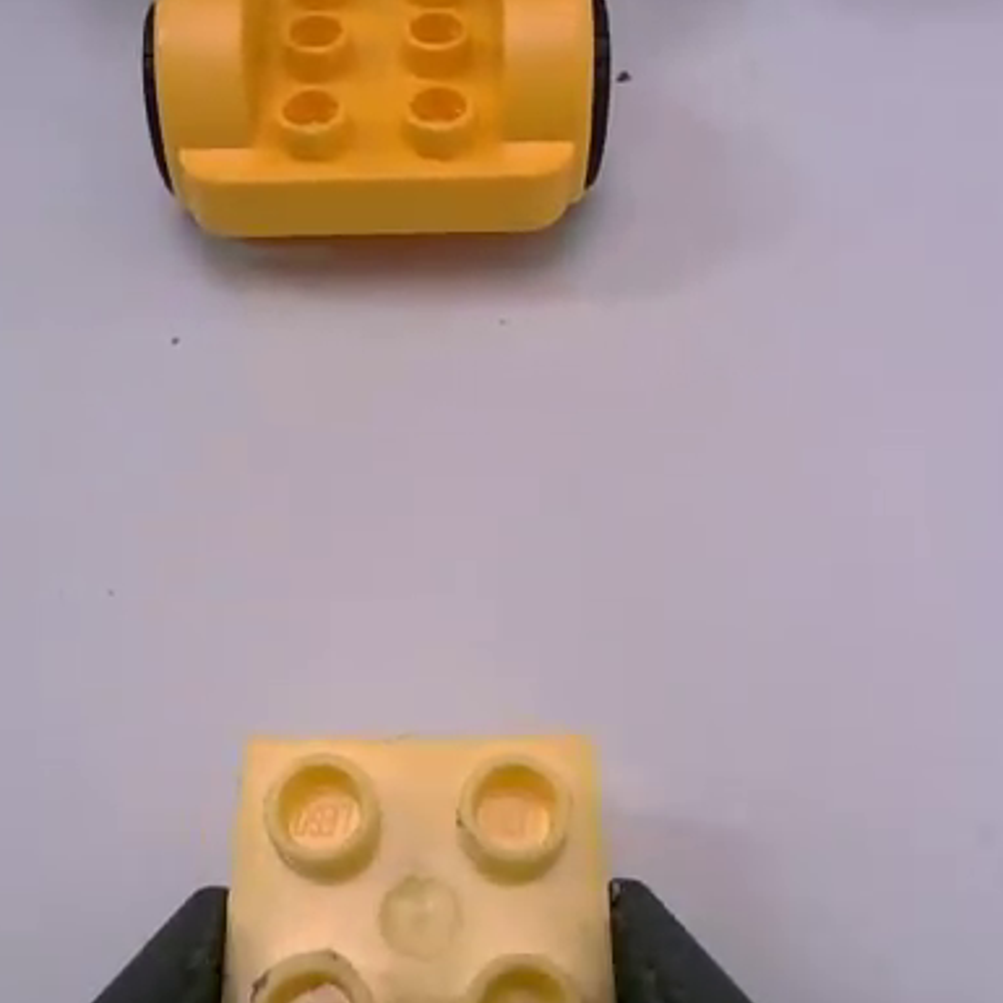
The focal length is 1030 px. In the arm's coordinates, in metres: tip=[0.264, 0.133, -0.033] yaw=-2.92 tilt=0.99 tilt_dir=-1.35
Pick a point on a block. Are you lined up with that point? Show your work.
Block: pixel (420, 975)
Spot straight below the gripper: (424, 944)
Error right in the picture ~ 0.000 m
Error up in the picture ~ -0.004 m
Picture right, in the arm's axes = (cos(yaw), sin(yaw)) = (cos(-2.92), sin(-2.92)) = (-0.976, -0.220)
Picture up, in the arm's axes = (-sin(yaw), cos(yaw)) = (0.220, -0.976)
Move = error right * picture right + error up * picture up = 0.000 * (-0.976, -0.220) + (-0.004) * (0.220, -0.976) = (-0.001, 0.004) m
Goal = tip + move = (0.264, 0.133) + (-0.001, 0.004) = (0.263, 0.137) m
Length of the move = sqrt((-0.001)**2 + 0.004**2) = 0.004 m
Lined up (within 0.02 m)? 0.004 < 0.02, so yes
